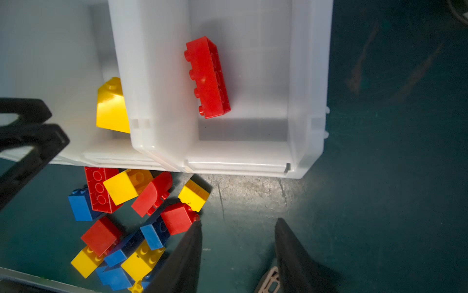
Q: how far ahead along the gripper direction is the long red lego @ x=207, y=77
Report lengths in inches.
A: around 3.5 inches
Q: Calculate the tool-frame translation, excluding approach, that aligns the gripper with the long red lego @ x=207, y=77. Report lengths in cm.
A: 2.2 centimeters left / 6.7 centimeters up
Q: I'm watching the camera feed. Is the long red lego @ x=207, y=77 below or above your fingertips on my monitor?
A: above
